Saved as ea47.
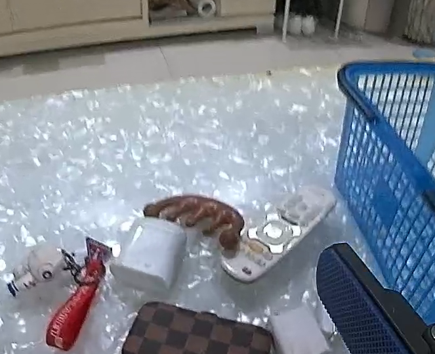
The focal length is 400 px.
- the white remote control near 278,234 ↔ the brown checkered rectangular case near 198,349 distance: 13.1 cm.
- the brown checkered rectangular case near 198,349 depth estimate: 28.2 cm.
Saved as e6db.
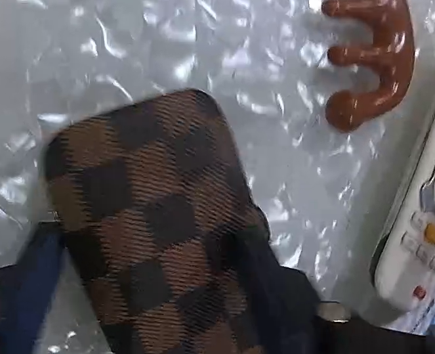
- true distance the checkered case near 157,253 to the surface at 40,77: 7.2 cm.
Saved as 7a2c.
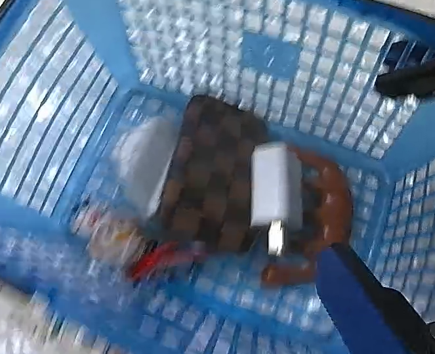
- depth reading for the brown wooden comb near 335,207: 26.2 cm.
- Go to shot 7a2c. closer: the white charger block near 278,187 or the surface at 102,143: The white charger block near 278,187.
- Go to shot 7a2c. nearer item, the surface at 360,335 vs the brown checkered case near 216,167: The surface at 360,335.
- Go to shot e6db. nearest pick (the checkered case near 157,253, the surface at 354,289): The checkered case near 157,253.
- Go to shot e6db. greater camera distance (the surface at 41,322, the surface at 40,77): The surface at 40,77.
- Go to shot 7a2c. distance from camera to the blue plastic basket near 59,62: 22.8 cm.
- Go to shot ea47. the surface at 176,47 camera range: 169.6 cm.
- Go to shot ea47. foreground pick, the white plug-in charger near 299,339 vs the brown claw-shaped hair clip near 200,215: The white plug-in charger.
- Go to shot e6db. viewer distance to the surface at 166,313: 11.4 cm.
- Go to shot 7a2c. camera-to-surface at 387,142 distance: 25.6 cm.
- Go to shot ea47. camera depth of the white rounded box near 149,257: 33.0 cm.
